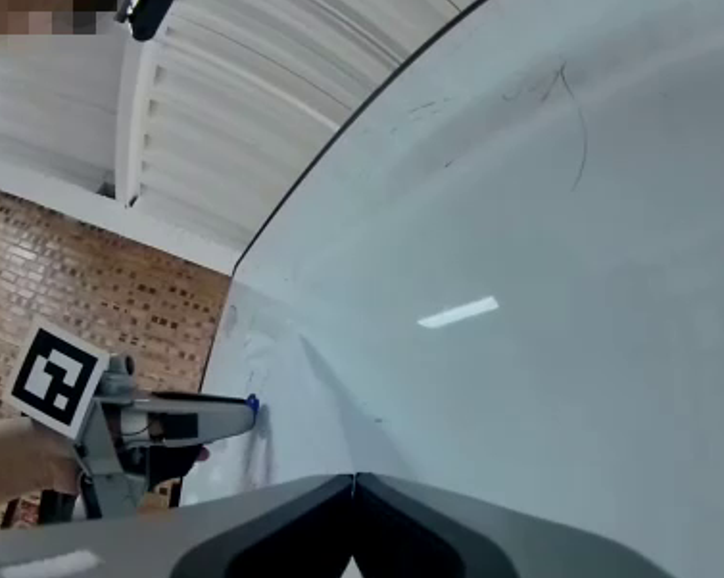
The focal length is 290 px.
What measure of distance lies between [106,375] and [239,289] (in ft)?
1.411

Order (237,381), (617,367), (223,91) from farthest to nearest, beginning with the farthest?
(223,91) → (237,381) → (617,367)

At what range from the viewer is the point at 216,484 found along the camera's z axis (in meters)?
0.296

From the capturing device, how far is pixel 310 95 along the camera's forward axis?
4.522ft

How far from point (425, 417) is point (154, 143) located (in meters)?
2.208

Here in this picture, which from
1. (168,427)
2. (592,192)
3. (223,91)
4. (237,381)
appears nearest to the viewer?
(592,192)

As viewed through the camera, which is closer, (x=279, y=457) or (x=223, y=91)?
(x=279, y=457)

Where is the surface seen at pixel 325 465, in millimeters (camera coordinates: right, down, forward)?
(-23, 109, 158)

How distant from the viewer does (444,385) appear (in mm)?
123

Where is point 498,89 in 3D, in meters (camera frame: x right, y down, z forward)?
(0.096, -0.146, 0.183)

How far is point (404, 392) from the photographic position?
139mm

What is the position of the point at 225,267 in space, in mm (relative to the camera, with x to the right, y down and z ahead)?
(-999, -175, 2035)

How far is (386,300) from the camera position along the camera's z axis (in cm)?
18.2

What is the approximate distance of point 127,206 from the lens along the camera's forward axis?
1.748m

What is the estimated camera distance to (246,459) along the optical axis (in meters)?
0.250

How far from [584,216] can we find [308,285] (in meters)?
0.241

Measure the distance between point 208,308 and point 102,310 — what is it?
67.5 centimetres

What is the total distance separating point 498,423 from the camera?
9.7 cm

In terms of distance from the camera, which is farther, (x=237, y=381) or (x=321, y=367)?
(x=237, y=381)

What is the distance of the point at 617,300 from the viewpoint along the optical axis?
8.3cm

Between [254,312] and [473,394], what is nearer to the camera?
[473,394]

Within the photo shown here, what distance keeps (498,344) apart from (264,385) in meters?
0.247

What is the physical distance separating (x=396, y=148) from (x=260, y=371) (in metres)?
0.271
